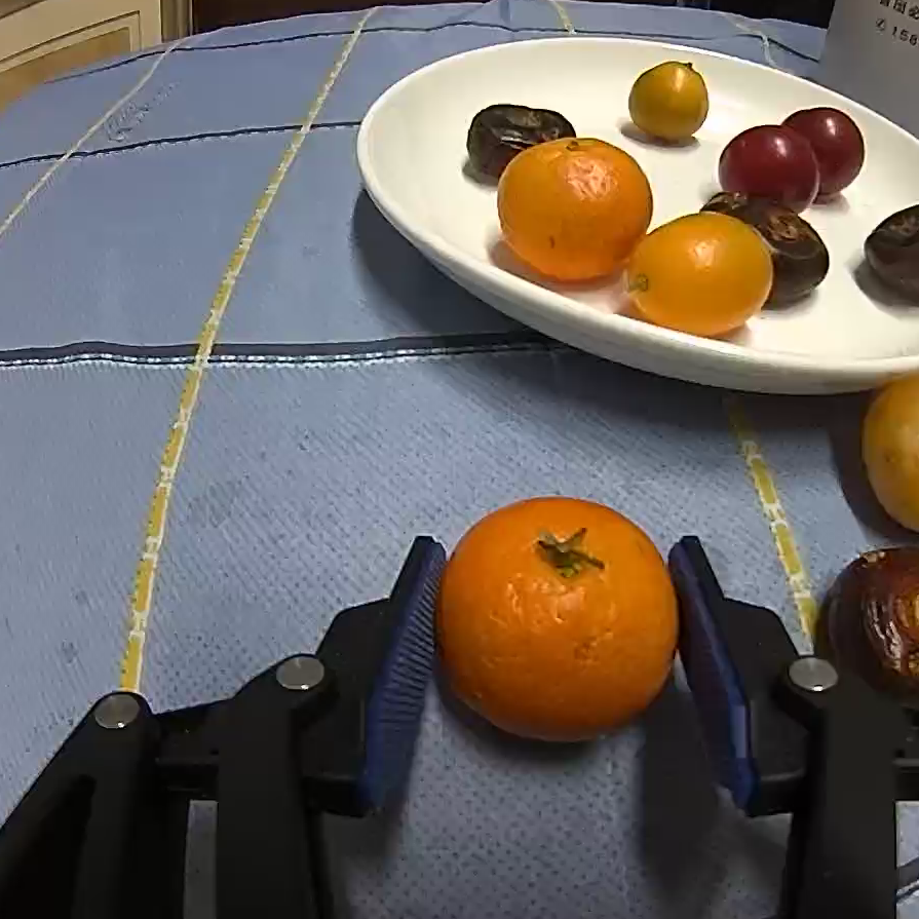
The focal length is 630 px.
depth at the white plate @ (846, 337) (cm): 19.2
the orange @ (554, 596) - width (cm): 4.1
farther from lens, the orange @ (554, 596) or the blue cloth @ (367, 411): blue cloth
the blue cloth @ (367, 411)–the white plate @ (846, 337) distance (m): 0.151
